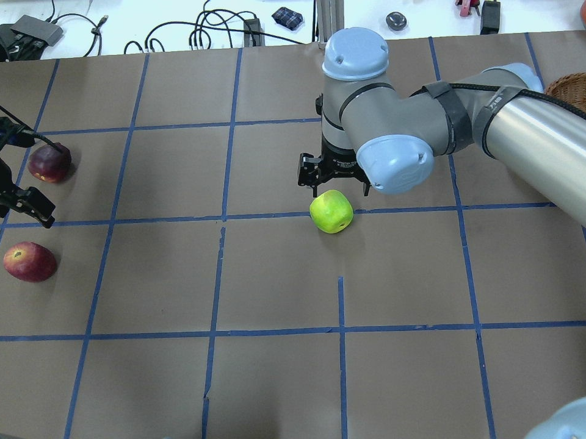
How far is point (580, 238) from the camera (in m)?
0.84
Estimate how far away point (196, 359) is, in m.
0.78
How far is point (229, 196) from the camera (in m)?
0.92
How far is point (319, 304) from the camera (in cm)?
80.7
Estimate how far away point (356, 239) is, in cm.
86.2
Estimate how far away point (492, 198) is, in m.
0.88
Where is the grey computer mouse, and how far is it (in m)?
(396, 21), 1.195 m
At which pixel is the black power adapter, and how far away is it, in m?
(491, 10), 1.179 m
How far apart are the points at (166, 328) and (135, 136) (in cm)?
46.4
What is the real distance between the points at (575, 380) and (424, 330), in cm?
26.6
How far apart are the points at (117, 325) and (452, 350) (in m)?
0.63
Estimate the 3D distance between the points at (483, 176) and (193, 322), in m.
0.66
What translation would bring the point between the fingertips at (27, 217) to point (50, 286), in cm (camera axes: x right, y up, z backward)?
-1.6, -13.7, -8.7
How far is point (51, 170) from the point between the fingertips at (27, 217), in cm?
17.8
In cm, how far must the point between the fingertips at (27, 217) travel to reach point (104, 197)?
18.2
